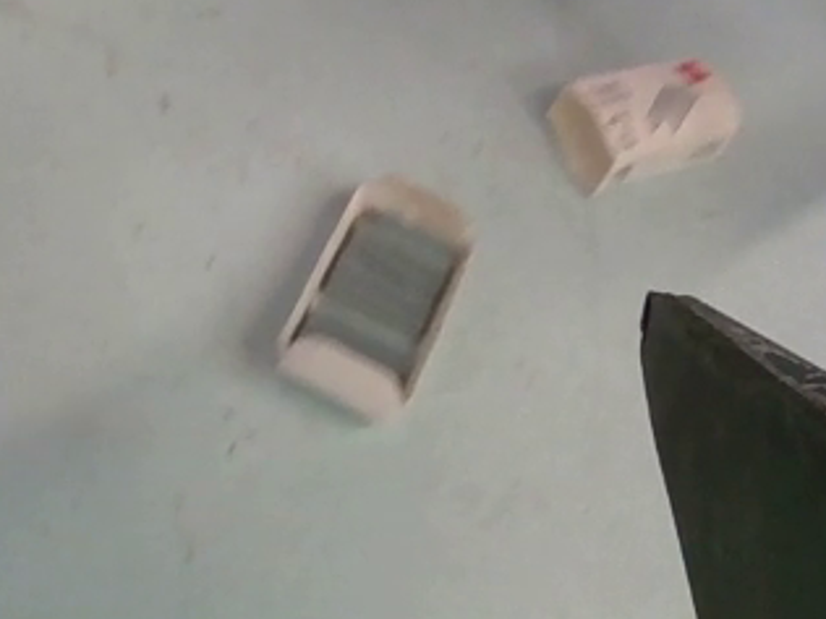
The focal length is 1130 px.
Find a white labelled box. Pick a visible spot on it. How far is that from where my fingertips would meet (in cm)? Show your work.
Where the fingertips would meet: pixel (315, 325), depth ~ 14.9 cm
White labelled box: pixel (646, 118), depth ~ 33.2 cm
Ahead = object depth - fingertip depth = 33.2 - 14.9 = 18.3 cm
Right of the fingertips ~ 9.6 cm
Down from the fingertips ~ -3.9 cm
Straight-line distance = sqrt(ahead**2 + right**2 + down**2) = sqrt(18.3**2 + 9.6**2 + (-3.9)**2) = 21.0 cm
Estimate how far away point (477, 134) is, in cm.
33.6
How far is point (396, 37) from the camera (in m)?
0.350
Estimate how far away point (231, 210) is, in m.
0.296
